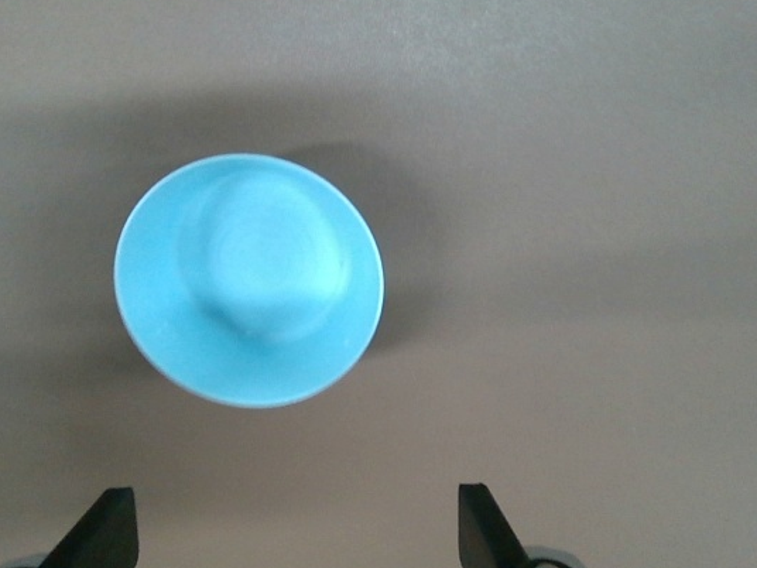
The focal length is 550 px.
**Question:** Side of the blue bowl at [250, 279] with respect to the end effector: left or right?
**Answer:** left

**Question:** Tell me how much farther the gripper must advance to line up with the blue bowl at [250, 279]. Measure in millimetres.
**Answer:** 134mm

